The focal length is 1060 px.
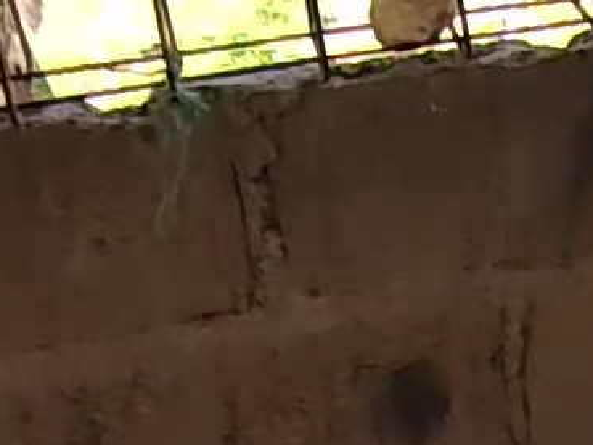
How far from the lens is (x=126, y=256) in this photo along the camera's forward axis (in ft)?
2.488

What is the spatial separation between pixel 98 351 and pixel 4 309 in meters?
0.070

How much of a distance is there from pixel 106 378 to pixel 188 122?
8.16 inches

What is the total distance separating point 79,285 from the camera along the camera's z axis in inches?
30.14

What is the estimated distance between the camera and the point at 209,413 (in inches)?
32.17

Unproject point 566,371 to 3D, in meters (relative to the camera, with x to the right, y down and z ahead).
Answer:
(0.217, 0.121, 0.832)

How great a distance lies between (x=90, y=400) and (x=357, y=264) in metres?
0.219

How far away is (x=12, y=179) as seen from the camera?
28.82 inches

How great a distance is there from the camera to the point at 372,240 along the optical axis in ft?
2.501

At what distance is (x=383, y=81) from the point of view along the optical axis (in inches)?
28.64

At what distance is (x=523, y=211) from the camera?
76.6 centimetres

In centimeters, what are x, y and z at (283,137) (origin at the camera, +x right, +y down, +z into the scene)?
(-0.8, -5.8, 73.7)

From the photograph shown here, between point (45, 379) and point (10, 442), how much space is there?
2.28 inches

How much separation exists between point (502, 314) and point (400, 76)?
205 mm

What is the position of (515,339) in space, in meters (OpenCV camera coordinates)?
(0.171, 0.092, 0.814)

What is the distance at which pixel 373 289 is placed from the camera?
0.782 meters

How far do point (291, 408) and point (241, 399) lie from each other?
0.040 m

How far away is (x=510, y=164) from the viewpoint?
2.455ft
